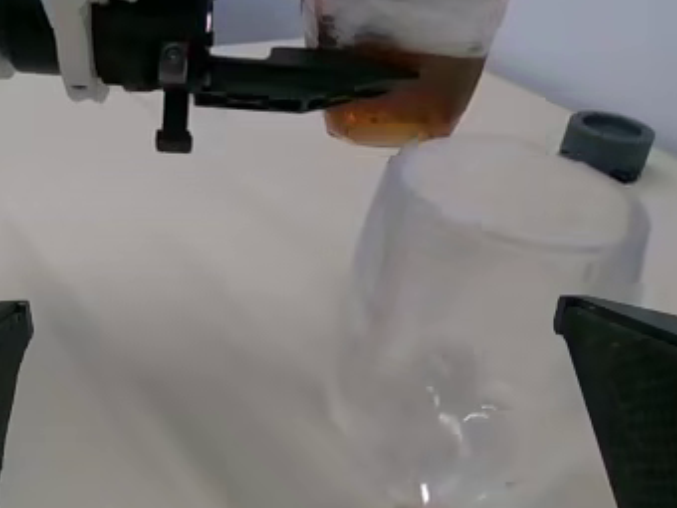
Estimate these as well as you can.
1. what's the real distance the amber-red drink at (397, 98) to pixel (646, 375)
211 millimetres.
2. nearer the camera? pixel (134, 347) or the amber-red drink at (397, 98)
The amber-red drink at (397, 98).
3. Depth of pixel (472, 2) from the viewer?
260 millimetres.
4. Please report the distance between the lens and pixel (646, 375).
91 millimetres.
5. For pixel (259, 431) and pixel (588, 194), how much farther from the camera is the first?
157 millimetres.
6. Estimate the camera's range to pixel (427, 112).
297 millimetres.
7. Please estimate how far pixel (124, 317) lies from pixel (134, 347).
26 millimetres.
